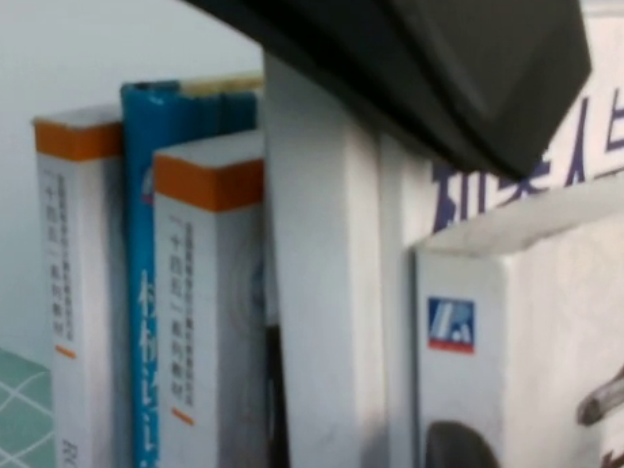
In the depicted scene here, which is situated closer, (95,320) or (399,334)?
(399,334)

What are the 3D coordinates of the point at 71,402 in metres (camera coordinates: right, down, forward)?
(-0.057, 0.040, 0.189)

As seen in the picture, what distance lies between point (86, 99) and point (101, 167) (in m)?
0.39

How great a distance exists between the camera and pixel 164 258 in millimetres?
161

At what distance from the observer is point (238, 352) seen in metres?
0.16

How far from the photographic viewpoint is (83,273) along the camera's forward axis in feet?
0.58

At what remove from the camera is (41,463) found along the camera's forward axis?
1.723 feet

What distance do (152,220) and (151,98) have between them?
2.5 cm

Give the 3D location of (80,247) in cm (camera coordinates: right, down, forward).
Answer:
(-5.0, 0.3, 17.6)

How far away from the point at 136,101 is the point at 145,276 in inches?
1.48

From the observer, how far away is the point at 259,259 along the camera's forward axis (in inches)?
6.09

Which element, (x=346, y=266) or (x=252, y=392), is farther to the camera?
(x=252, y=392)

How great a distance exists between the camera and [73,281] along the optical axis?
18.0 centimetres

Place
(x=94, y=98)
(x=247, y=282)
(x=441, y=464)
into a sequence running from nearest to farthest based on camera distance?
(x=441, y=464)
(x=247, y=282)
(x=94, y=98)

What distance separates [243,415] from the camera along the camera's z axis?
0.16 meters

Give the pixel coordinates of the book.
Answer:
(600, 365)

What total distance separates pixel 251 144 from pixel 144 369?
0.196 feet

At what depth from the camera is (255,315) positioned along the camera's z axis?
6.19 inches
